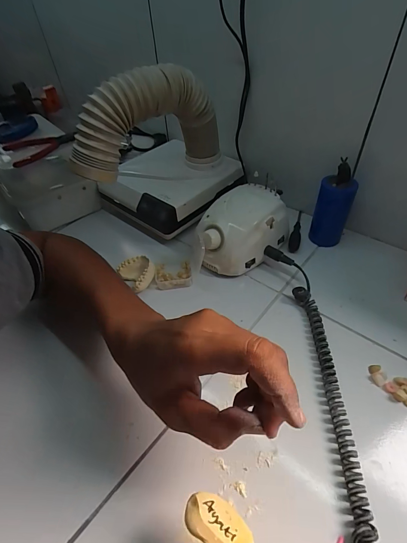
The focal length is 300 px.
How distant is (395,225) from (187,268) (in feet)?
1.274

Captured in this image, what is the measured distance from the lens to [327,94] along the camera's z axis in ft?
1.664

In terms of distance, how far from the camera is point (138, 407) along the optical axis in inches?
12.57

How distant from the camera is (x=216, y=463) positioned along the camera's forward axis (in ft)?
0.927

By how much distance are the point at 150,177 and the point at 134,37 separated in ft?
0.864

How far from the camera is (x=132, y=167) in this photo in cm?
53.9

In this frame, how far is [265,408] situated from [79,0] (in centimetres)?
73.5

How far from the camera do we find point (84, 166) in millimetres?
362

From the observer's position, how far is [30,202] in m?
0.488

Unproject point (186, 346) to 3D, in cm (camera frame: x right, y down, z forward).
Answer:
(-1.1, 4.8, 18.9)

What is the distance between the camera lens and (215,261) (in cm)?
43.3

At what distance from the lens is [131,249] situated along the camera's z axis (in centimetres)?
51.0

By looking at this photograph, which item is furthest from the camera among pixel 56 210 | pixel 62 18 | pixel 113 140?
pixel 62 18

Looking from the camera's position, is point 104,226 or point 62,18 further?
point 62,18

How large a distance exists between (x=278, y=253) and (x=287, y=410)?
0.950 ft

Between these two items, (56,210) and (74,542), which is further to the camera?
(56,210)

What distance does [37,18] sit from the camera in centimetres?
62.9

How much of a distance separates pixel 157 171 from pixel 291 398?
1.492 feet

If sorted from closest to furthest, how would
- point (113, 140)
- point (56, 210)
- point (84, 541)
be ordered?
point (84, 541) → point (113, 140) → point (56, 210)

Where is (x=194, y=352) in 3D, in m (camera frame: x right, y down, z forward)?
(-0.006, 0.051, 0.186)

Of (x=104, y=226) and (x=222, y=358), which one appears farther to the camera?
(x=104, y=226)

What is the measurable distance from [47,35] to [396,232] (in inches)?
32.71

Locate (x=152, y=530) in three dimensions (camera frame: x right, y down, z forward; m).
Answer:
(-0.043, 0.219, 0.252)
